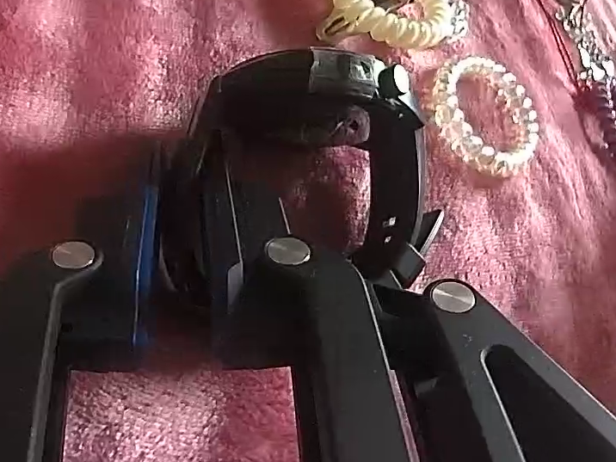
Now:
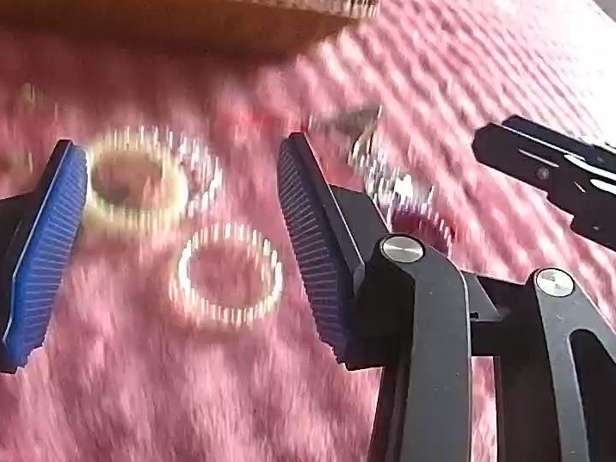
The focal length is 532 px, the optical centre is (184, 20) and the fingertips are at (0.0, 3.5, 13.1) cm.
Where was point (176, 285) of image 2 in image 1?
[441, 112]
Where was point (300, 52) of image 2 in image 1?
out of view
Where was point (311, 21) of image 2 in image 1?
out of view
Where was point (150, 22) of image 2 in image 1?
out of view
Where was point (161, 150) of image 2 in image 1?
out of view
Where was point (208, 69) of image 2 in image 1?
out of view
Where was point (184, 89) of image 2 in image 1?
out of view
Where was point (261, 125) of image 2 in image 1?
out of view
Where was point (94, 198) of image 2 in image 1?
out of view
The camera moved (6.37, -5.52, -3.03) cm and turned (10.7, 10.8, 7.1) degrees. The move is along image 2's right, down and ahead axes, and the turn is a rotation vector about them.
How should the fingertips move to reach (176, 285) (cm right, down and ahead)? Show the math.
In image 1: (441, 112)
Lens distortion: too large to triangulate
Depth ≈ 19.8 cm
Right of the camera ≈ -0.3 cm
Down from the camera ≈ 10.8 cm
From the fingertips = (right, down, depth) − fingertips = (-0.3, 10.8, 19.8) − (0.0, 3.5, 13.1) = (-0.3, 7.3, 6.7) cm
Between the fingers? no
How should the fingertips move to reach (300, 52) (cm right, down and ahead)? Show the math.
In image 1: out of view, so can't triangulate
Depth ≈ 35.6 cm
Right of the camera = (x − centre x) × depth / focal length = (300 − 184) × 35.6 / 532 = 7.8 cm
Down from the camera = (y − centre y) × depth / focal length = (52 − 20) × 35.6 / 532 = 2.1 cm
From the fingertips = (right, down, depth) − fingertips = (7.8, 2.1, 35.6) − (0.0, 3.5, 13.1) = (7.8, -1.4, 22.5) cm
Between the fingers? no
